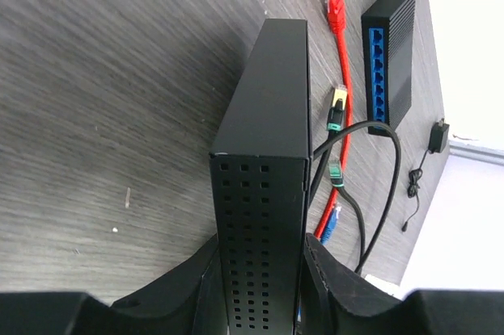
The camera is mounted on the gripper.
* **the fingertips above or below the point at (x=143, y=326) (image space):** above
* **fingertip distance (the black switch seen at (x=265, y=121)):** 2.4 inches
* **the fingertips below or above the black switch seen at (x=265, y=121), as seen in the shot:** below
